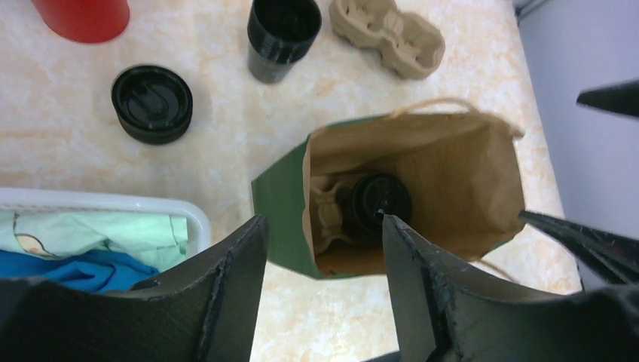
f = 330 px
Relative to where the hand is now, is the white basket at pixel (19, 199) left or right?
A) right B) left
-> B
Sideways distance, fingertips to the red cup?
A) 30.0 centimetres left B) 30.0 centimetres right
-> A
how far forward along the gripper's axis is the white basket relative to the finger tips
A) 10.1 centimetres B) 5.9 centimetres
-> A
